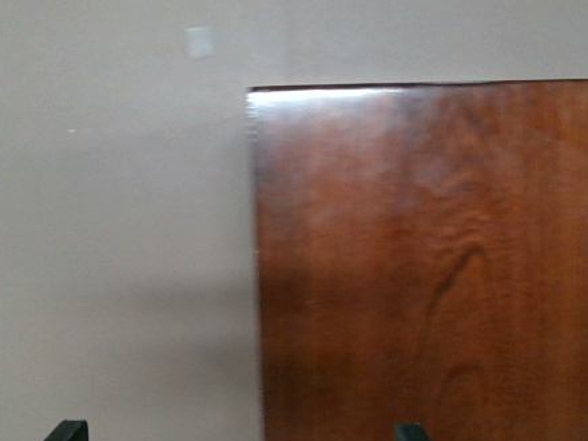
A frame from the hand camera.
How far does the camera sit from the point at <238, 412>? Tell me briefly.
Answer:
Depth: 59.9 centimetres.
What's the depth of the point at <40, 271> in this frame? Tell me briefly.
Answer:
Looks like 56.8 centimetres.
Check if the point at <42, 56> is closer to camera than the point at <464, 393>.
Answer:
no
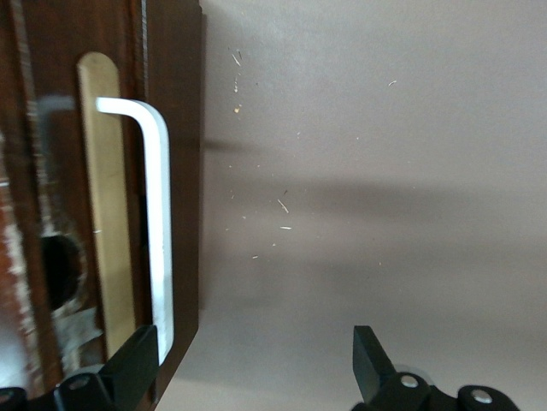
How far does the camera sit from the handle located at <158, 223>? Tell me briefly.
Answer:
Depth: 18.3 centimetres.
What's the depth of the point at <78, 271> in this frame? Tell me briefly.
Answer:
Looks like 16.5 centimetres.
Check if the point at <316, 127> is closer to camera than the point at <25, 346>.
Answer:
no
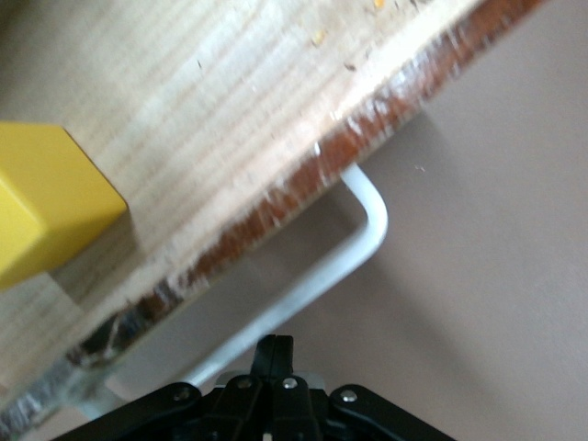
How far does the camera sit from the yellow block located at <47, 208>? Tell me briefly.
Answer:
Depth: 13.3 centimetres.
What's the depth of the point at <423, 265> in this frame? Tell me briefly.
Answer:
Looks like 27.7 centimetres.
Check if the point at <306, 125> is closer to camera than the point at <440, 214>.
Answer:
yes
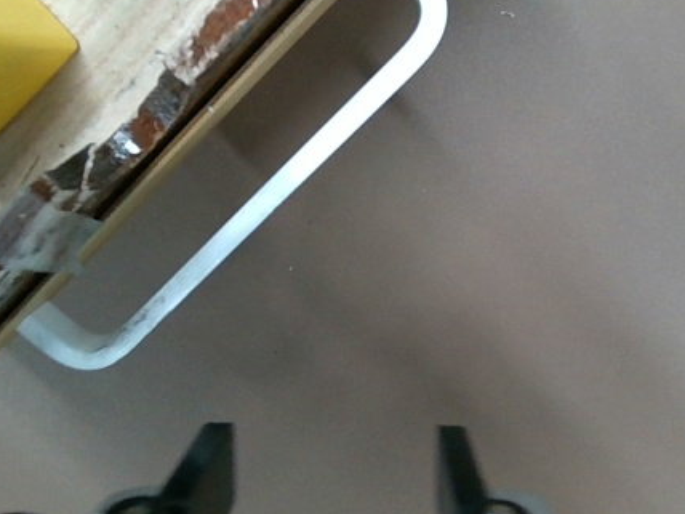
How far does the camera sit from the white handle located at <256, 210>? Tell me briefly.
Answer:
Depth: 18.5 centimetres.
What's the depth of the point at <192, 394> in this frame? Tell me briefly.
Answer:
Looks like 37.5 centimetres.
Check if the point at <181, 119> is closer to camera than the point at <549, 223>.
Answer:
yes
